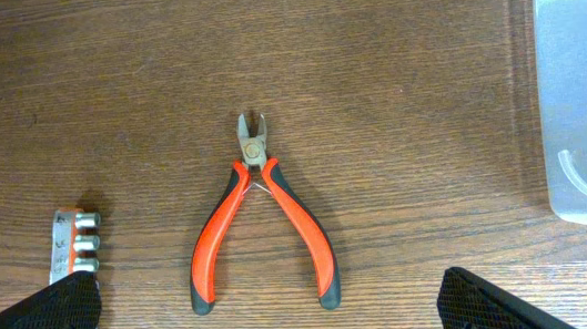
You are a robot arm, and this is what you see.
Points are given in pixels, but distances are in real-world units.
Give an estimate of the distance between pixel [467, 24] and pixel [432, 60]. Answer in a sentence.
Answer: Taking depth into account, pixel [467, 24] and pixel [432, 60] are 1.1 in apart.
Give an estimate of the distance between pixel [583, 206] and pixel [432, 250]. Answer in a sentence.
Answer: Taking depth into account, pixel [583, 206] and pixel [432, 250] are 3.0 in apart.
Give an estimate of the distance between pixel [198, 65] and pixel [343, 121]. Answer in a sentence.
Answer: Taking depth into account, pixel [198, 65] and pixel [343, 121] are 3.6 in apart.
